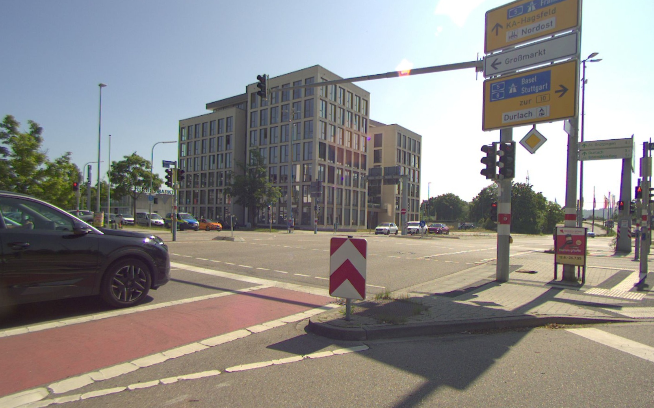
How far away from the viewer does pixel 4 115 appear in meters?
22.0

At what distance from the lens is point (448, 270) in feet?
34.0

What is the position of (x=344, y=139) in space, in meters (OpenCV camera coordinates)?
(3.12, -11.45, 72.47)

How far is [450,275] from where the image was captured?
9456 mm

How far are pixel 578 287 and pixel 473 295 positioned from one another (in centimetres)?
297

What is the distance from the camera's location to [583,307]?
20.8ft

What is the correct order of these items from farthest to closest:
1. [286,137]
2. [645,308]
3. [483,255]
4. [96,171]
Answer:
[286,137], [96,171], [483,255], [645,308]

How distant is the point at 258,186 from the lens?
5740 centimetres

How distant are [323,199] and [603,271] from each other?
188 ft

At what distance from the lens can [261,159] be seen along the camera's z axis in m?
58.4

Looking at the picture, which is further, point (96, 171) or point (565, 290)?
point (96, 171)

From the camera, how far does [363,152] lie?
255ft

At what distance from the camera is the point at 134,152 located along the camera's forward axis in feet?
140

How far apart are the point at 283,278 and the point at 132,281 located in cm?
346

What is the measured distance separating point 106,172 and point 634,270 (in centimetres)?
4528

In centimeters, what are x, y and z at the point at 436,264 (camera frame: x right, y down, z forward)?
(325, 172, 1156)

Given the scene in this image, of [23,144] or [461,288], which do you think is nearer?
[461,288]

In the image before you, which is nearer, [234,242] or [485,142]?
[485,142]

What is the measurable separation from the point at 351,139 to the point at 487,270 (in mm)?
64940

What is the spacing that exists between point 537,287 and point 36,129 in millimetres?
28561

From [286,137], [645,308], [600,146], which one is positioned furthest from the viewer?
[286,137]

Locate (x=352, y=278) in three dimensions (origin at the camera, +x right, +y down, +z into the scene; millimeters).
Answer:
(327, 931, 5015)

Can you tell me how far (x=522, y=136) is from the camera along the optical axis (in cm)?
902
